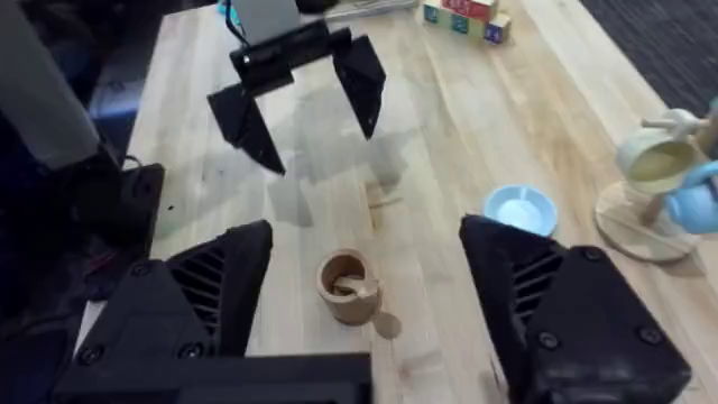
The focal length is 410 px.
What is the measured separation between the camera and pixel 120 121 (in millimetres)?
1071

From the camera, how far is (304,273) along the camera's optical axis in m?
0.479

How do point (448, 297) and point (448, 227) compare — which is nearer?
point (448, 297)

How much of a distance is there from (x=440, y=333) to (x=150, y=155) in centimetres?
50.3

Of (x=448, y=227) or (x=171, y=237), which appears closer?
(x=448, y=227)

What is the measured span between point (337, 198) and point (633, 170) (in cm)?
32.3

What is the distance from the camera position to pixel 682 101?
159.8cm

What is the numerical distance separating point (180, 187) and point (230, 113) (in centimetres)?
23.3

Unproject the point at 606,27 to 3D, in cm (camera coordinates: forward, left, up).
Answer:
(190.6, -112.8, 78.6)

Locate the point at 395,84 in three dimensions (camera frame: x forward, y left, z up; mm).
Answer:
(636, -49, 173)

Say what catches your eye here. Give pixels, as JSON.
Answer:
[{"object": "container", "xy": [349, 285]}]

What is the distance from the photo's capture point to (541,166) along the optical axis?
20.08 inches

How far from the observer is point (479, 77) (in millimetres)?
617

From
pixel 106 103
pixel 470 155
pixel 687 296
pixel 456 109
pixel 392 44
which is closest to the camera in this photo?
pixel 687 296

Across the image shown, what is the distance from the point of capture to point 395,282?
455 mm

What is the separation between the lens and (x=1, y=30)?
0.340 m

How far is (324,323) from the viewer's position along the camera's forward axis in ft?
1.449

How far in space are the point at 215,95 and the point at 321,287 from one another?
8.58 inches
